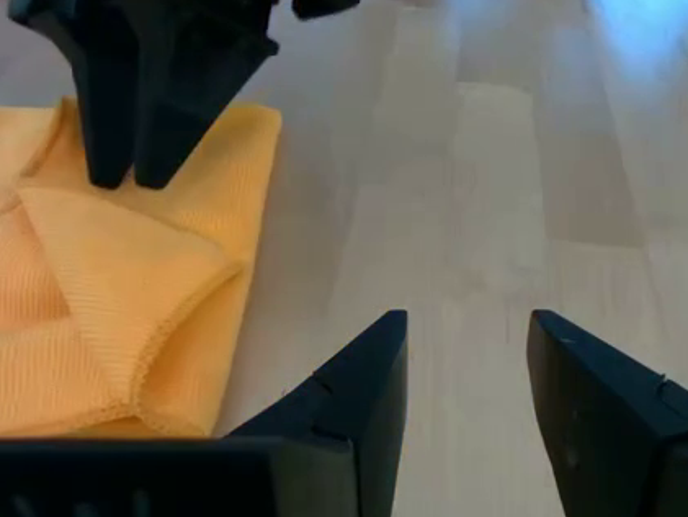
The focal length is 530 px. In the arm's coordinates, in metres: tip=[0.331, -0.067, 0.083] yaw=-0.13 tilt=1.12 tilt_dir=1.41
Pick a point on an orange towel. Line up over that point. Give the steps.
Orange towel: pixel (105, 278)
Where the gripper would land: (430, 492)
Error right in the image ≈ -0.118 m
Error up in the image ≈ 0.062 m
Image right, in the arm's axes = (cos(yaw), sin(yaw)) = (cos(-0.13), sin(-0.13)) = (0.992, -0.130)
Image up, in the arm's axes = (-sin(yaw), cos(yaw)) = (0.130, 0.992)
Move = error right * image right + error up * image up = -0.118 * (0.992, -0.130) + 0.062 * (0.130, 0.992) = (-0.109, 0.077) m
Target = tip + move = (0.331, -0.067) + (-0.109, 0.077) = (0.222, 0.010) m
Distance to move = sqrt((-0.109)^2 + 0.077^2) = 0.133 m
Already lined up (within 0.02 m)? 0.133 >= 0.02, so no
